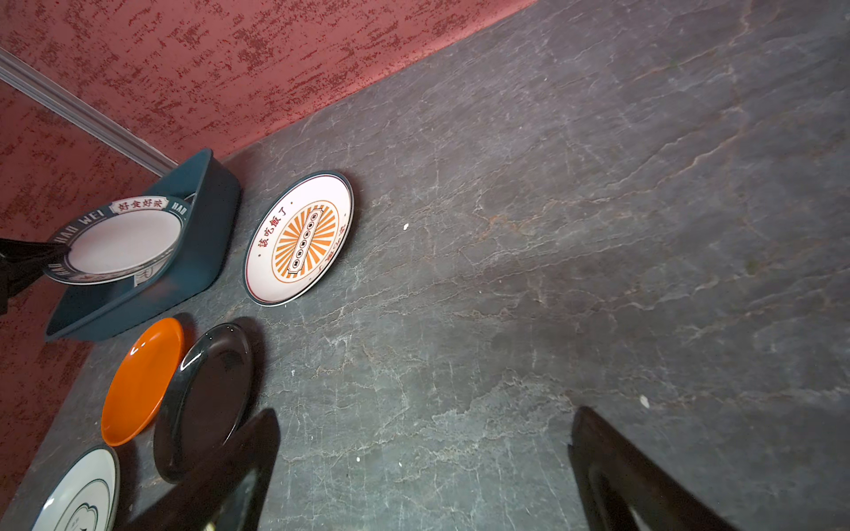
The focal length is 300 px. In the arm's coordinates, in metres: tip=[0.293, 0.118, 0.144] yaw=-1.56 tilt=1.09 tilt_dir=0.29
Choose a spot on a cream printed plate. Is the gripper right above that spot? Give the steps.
Cream printed plate: at (302, 231)
Spot straight below the gripper: (511, 442)
Gap right in the image ≈ -0.229 m
Gap up in the image ≈ 0.229 m
Image right, in the arm's axes = (cos(yaw), sin(yaw)) = (cos(-1.56), sin(-1.56)) = (0.011, -1.000)
Image up, in the arm's axes = (-sin(yaw), cos(yaw)) = (1.000, 0.011)
Move = gap right × image right + gap up × image up = -0.229 × (0.011, -1.000) + 0.229 × (1.000, 0.011) = (0.226, 0.232) m
New position = tip + move = (0.293, 0.118) + (0.226, 0.232) = (0.519, 0.350) m
Distance to move = √(0.226² + 0.232²) = 0.324 m
Lined up (within 0.02 m)? 0.324 ≥ 0.02, so no
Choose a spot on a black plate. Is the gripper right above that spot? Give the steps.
Black plate: at (205, 399)
Spot straight below the gripper: (511, 442)
Gap right in the image ≈ -0.338 m
Gap up in the image ≈ 0.048 m
Image right, in the arm's axes = (cos(yaw), sin(yaw)) = (cos(-1.56), sin(-1.56)) = (0.011, -1.000)
Image up, in the arm's axes = (-sin(yaw), cos(yaw)) = (1.000, 0.011)
Move = gap right × image right + gap up × image up = -0.338 × (0.011, -1.000) + 0.048 × (1.000, 0.011) = (0.044, 0.339) m
New position = tip + move = (0.293, 0.118) + (0.044, 0.339) = (0.337, 0.457) m
Distance to move = √(0.044² + 0.339²) = 0.342 m
Lined up (within 0.02 m)? 0.342 ≥ 0.02, so no
